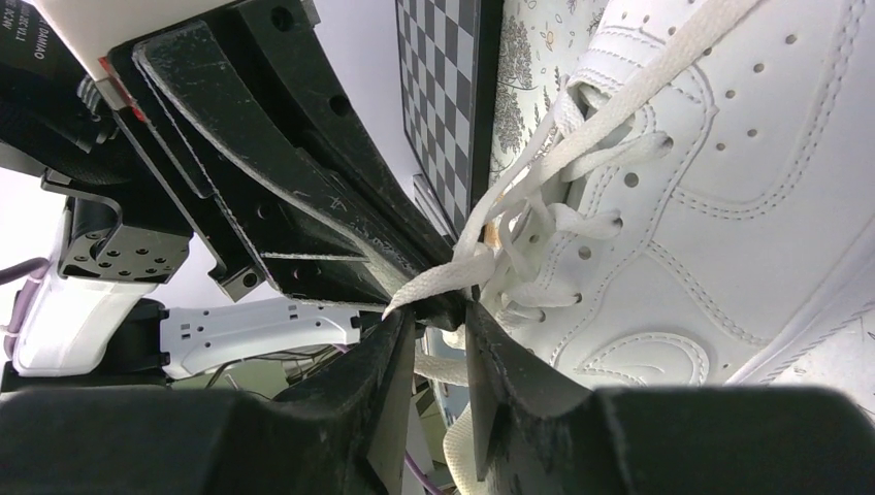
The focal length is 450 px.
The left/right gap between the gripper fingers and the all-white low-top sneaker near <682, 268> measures 6.9 cm to the right.
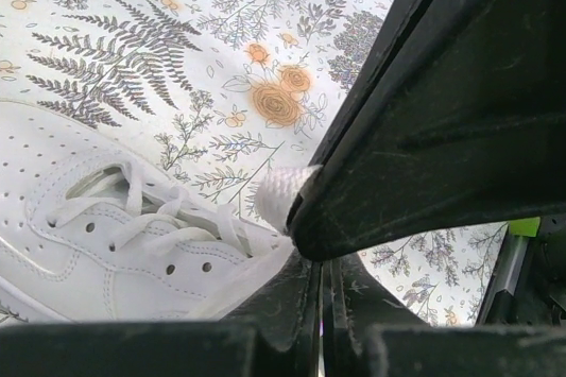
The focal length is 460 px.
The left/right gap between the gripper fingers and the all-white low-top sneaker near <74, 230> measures 10.3 cm to the left.
